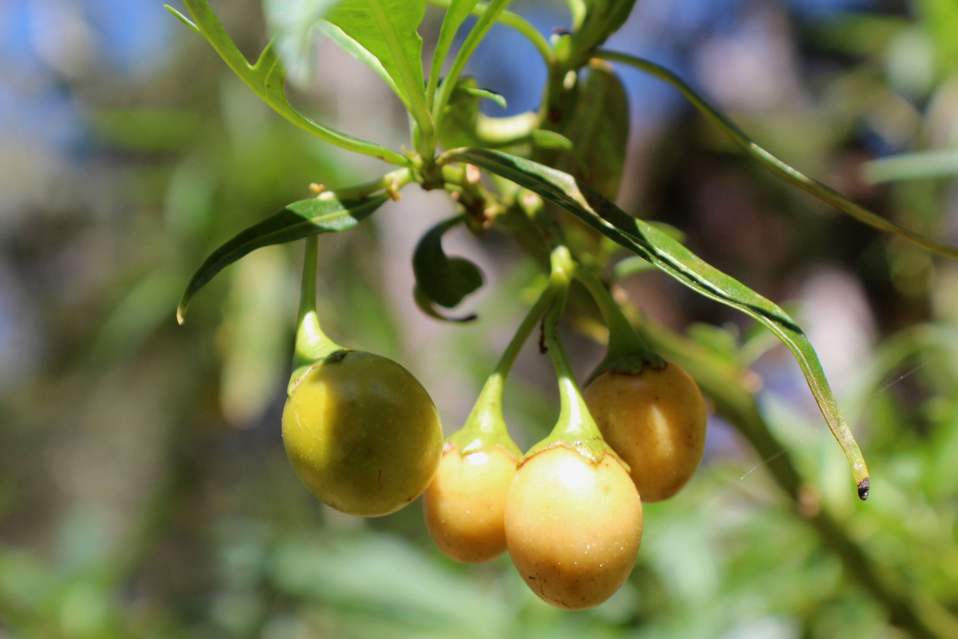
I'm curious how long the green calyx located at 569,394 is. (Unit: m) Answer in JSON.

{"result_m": 0.025}

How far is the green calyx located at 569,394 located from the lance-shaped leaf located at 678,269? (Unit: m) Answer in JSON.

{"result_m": 0.020}

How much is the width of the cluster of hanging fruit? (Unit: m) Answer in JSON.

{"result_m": 0.047}

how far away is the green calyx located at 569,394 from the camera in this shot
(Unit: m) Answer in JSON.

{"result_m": 0.110}

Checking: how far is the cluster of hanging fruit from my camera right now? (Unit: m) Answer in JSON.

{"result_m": 0.111}

